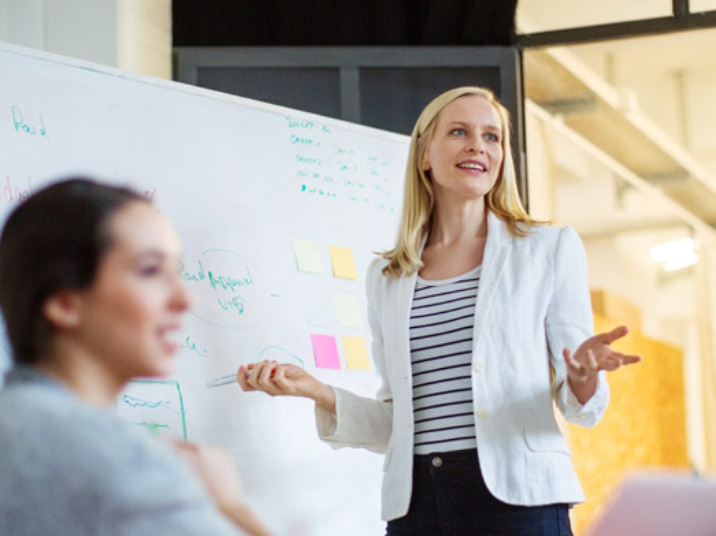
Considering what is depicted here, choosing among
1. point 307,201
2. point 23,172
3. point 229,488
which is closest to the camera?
point 229,488

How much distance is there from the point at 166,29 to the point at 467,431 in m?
2.11

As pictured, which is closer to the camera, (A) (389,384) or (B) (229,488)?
(B) (229,488)

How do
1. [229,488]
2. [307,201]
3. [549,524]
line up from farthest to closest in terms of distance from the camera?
1. [307,201]
2. [549,524]
3. [229,488]

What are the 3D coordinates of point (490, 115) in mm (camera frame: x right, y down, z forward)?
(282, -324, 2750)

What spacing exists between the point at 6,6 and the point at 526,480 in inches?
88.8

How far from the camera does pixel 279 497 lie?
3.16 metres

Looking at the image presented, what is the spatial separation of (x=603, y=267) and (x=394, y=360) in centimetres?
441

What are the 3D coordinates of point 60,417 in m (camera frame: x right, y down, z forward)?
(-0.22, 0.11, 0.99)

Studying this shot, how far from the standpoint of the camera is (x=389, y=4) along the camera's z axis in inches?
162

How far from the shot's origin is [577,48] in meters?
4.29

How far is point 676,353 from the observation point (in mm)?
6684

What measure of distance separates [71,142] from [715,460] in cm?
441

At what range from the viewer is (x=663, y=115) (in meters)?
6.75

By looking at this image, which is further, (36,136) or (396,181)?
(396,181)

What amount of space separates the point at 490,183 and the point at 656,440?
367cm

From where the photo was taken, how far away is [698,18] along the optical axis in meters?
4.00

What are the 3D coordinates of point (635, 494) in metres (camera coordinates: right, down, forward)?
(0.23, 0.19, 1.07)

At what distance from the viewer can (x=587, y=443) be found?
16.4 ft

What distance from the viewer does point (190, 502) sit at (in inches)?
39.1

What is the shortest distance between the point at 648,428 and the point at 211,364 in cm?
337

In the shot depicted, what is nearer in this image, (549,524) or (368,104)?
(549,524)

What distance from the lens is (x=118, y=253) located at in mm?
1125
